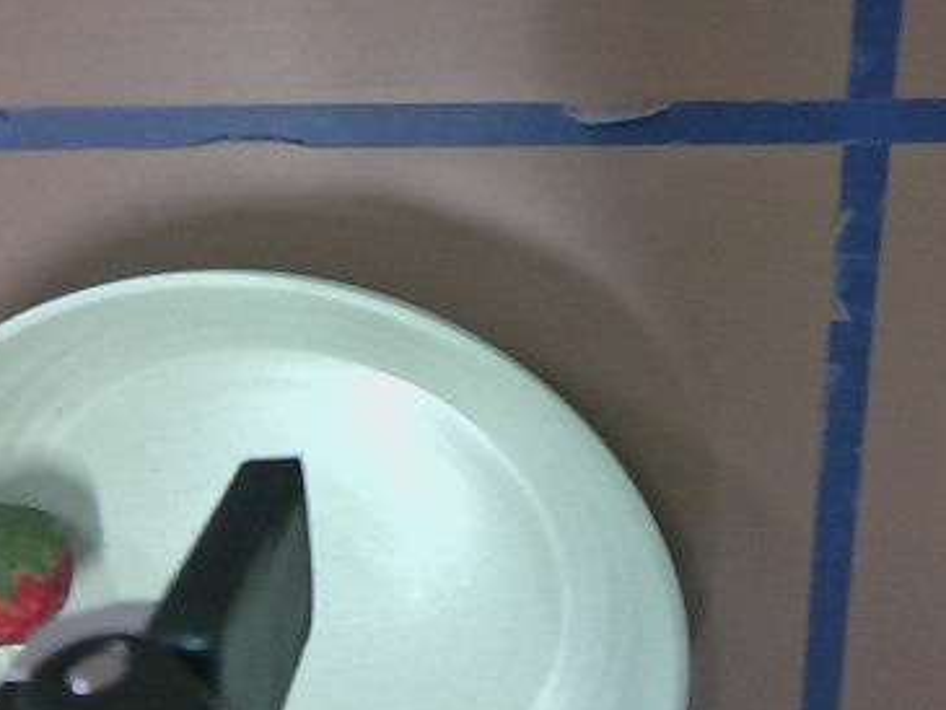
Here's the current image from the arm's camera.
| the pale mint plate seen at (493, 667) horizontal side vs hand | left |
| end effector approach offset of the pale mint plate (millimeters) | 119 |
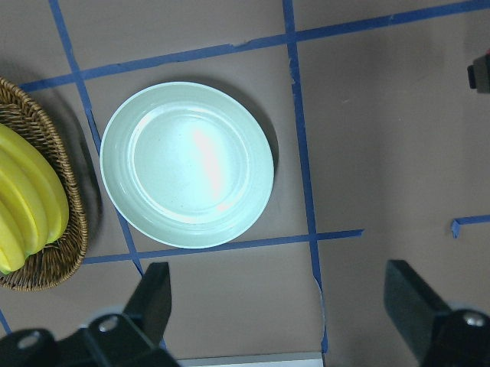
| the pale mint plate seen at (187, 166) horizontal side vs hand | left |
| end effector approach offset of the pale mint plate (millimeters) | 264 |
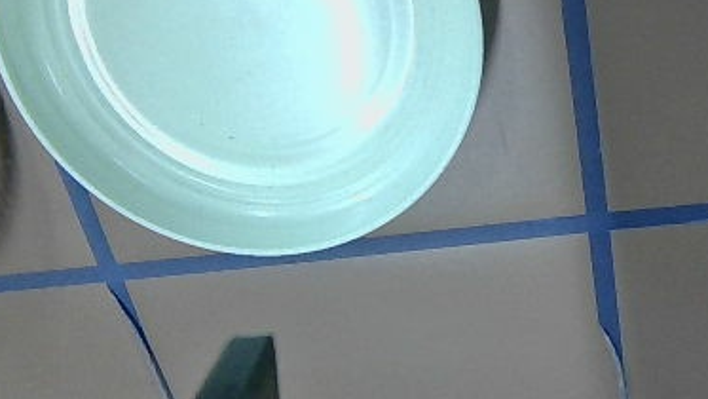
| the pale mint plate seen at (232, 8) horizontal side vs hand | left |
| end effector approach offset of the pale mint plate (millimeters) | 213 |
